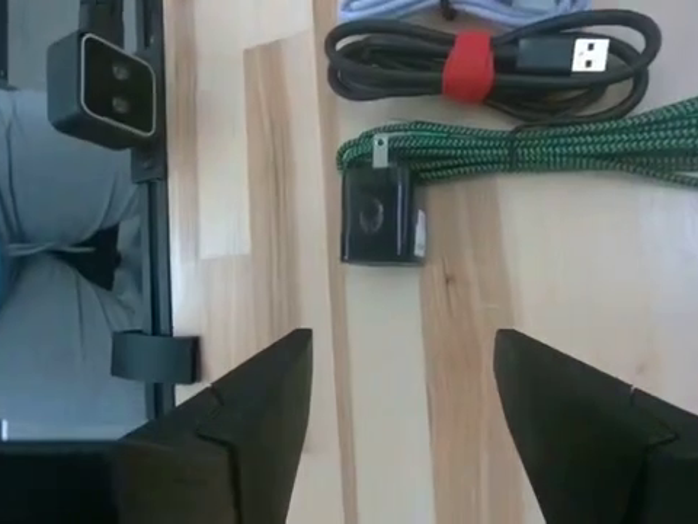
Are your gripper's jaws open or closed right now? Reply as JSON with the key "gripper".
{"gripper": "open"}

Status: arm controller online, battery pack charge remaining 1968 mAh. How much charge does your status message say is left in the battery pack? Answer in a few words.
1968 mAh remaining

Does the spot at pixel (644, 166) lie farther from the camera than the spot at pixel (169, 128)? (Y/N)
N

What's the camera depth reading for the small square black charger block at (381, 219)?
18.8 centimeters

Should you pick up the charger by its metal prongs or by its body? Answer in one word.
Body

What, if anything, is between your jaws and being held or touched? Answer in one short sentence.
I'm not holding or touching anything.

